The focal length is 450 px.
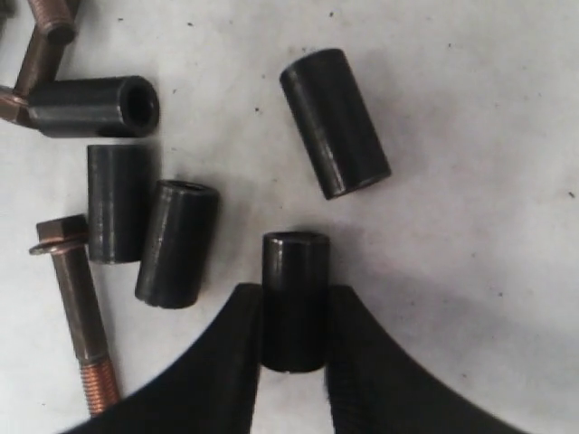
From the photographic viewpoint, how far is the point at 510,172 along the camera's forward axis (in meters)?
0.110

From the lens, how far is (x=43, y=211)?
0.499ft

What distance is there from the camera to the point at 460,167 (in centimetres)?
11.3

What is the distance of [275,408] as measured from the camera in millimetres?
132

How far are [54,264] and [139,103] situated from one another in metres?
0.057

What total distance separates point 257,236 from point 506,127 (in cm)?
7.1

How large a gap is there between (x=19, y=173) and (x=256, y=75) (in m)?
0.091

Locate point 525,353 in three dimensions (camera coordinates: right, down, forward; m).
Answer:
(0.058, 0.039, 0.112)

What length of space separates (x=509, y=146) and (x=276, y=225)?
64 mm

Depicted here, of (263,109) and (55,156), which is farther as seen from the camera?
(55,156)

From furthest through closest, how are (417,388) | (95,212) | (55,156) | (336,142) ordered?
1. (55,156)
2. (95,212)
3. (336,142)
4. (417,388)

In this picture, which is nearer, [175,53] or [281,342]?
[281,342]

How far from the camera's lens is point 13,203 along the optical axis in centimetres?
15.6

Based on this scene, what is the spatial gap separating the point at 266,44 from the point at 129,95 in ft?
0.134

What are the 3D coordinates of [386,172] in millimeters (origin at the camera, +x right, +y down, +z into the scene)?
(23, -6, 108)

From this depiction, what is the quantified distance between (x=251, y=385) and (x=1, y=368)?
118mm

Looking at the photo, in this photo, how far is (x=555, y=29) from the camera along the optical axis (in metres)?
0.105

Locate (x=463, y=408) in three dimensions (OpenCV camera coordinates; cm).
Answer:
(2.5, 3.1, 6.6)

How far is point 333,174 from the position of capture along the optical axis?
0.107m

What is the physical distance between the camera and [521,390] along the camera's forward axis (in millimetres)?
113

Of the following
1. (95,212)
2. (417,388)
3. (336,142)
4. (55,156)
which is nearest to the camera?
(417,388)

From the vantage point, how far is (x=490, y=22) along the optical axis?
109 millimetres
